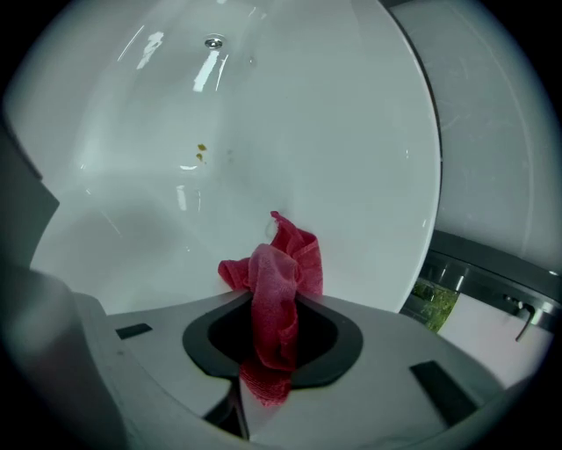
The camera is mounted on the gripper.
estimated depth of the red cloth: 3.7 in
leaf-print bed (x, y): Leaf-print bed not found
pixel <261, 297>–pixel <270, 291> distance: 0.3 in
